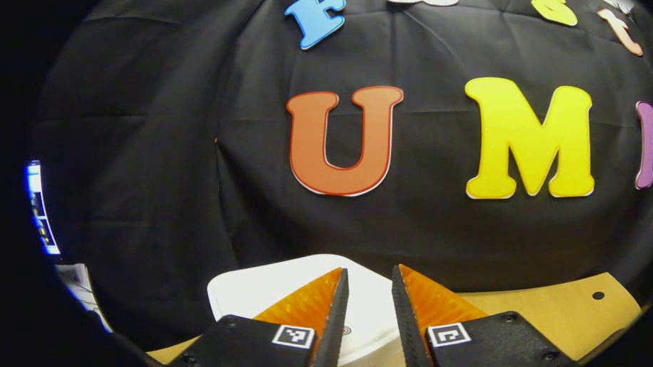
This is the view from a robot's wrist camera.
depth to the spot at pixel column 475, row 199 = 386 mm.
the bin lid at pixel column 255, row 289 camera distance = 237 mm.
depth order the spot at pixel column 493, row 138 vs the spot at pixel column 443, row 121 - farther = The spot at pixel column 443, row 121.
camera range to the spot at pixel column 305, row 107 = 565 mm.
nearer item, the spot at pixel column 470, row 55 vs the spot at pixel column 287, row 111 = The spot at pixel column 470, row 55.
